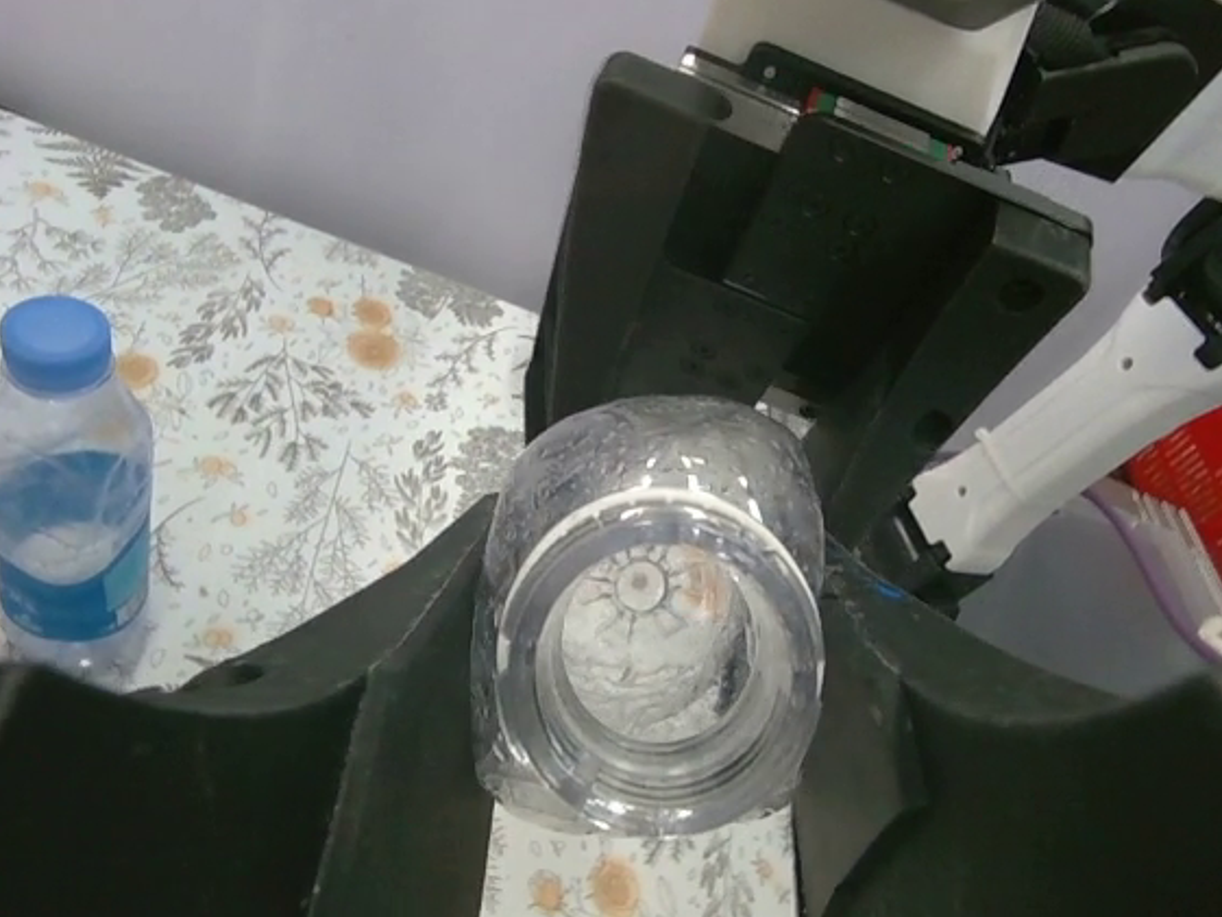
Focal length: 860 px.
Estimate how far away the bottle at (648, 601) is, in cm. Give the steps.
Physical span ≈ 6.1 cm
Edge pixels: (645, 835), (652, 400)
Apparent span = sqrt((652 - 645)^2 + (835 - 400)^2) = 435 px
Distance from the camera = focal length * physical span / apparent span = 860 * 6.1 / 435 = 12.1 cm
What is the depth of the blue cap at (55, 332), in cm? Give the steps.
Physical span ≈ 3.3 cm
Edge pixels: (55, 297), (55, 393)
Apparent span = 393 - 297 = 96 px
Distance from the camera = focal length * physical span / apparent span = 860 * 3.3 / 96 = 29.6 cm
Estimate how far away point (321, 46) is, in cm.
64.2
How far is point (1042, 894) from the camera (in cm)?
5.1
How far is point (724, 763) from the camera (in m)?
0.11
